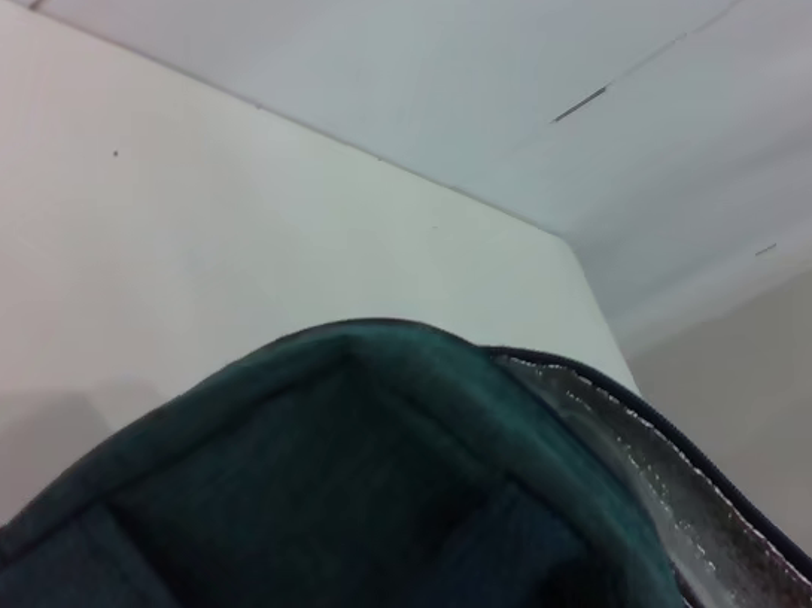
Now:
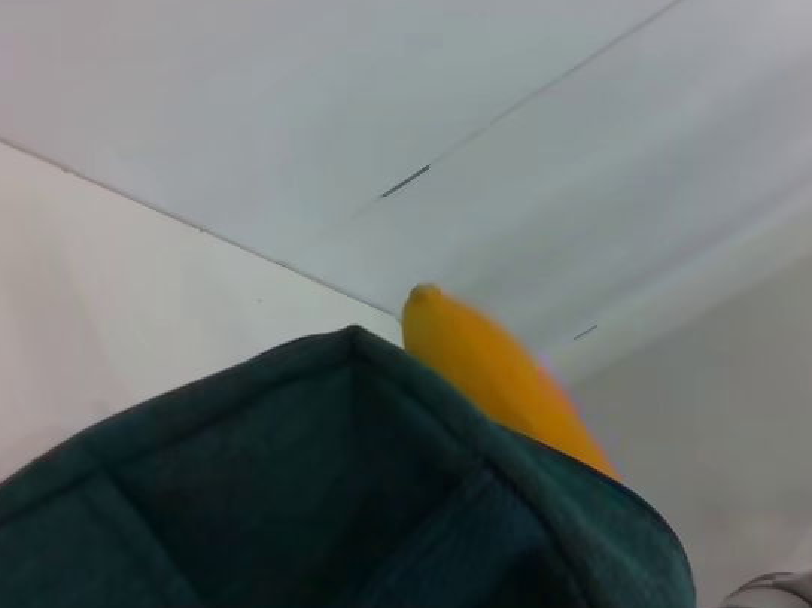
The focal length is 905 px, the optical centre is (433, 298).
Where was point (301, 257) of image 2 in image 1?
[474, 182]
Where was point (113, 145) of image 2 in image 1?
[299, 84]
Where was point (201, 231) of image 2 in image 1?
[379, 162]
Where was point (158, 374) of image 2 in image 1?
[344, 307]
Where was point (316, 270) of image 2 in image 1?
[488, 195]
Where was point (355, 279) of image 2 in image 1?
[526, 202]
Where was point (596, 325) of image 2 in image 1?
[780, 242]
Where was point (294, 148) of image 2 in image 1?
[470, 77]
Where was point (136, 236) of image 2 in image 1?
[320, 171]
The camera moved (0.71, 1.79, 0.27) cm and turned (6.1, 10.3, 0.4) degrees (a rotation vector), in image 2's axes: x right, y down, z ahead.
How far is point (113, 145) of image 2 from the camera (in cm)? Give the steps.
In image 1: (299, 84)
Lens distortion: small
With the camera's turn undone = (299, 84) rotated by (-6.1, -10.3, -0.4) degrees = (129, 178)
Shift in y = 178 - 145 = 33 px
Pixels from centre = 178 - 298 = -120 px
Depth = (focal length · move down - pixels from centre · move ahead) / shift = (905 · 1.79 - (-120) · 0.27) / 33 = (1619.95 - (-32.4)) / 33 = 1652.35 / 33 = 50.1 cm
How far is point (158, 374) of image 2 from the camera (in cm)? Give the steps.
In image 1: (344, 307)
Lens distortion: small
With the camera's turn undone = (344, 307) rotated by (-6.1, -10.3, -0.4) degrees = (174, 407)
Shift in y = 407 - 374 = 33 px
Pixels from centre = 407 - 298 = 109 px
Depth = (focal length · move down - pixels from centre · move ahead) / shift = (905 · 1.79 - 109 · 0.27) / 33 = (1619.95 - 29.43) / 33 = 1590.52 / 33 = 48.2 cm
